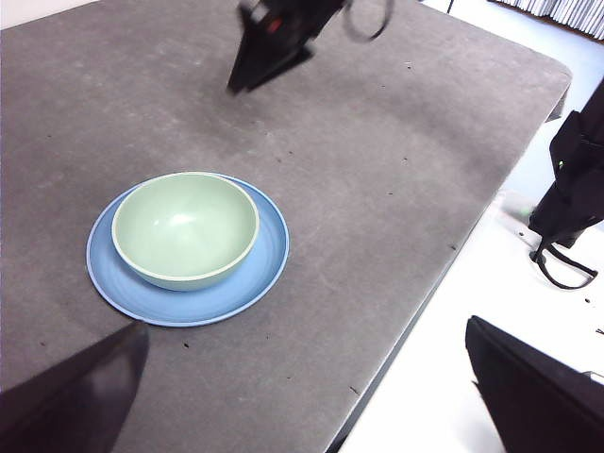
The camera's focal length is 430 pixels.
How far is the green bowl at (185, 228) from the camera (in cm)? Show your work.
Actual span: about 14.2 cm
Edge pixels: (139, 274), (231, 182)
Span in pixels = sqrt((231 - 139)^2 + (274 - 182)^2) = 130 px
Distance = focal length * actual span / span in pixels = 430 * 14.2 / 130 = 47.0 cm
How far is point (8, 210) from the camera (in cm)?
47.4
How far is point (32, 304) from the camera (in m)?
0.407
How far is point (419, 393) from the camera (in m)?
0.401
